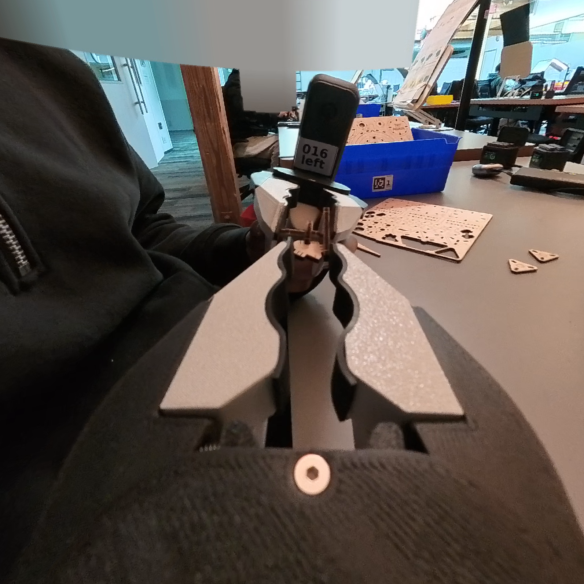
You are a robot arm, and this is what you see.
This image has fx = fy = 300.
How far does the camera sit from the spot at pixel (50, 217)? No need to be exact. Answer: Roughly 7 inches
Depth comparison between the grey table near (533, 337) and the blue bin near (400, 162): which is farther? Answer: The blue bin
Looking at this photo, what's the depth of the perforated wooden sheet near (422, 227)? No need to be exact. Answer: Roughly 17 inches
